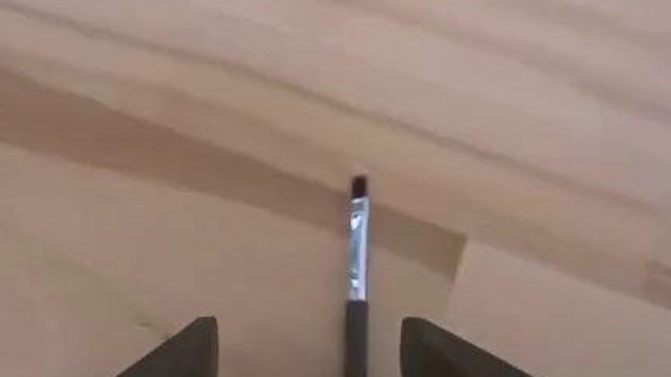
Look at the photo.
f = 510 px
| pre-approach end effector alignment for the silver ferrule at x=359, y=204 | 0.7 inches right; 0.6 inches up |
